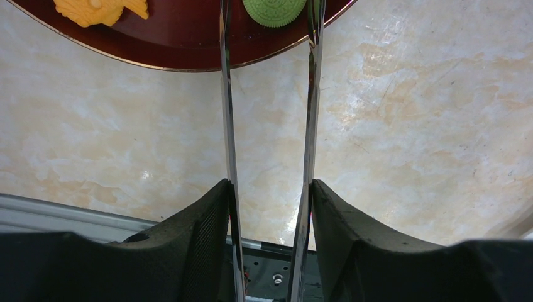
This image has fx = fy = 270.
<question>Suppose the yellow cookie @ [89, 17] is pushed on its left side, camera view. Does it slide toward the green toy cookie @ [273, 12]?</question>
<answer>Yes.</answer>
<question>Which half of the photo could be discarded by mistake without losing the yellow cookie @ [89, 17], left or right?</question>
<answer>Right.</answer>
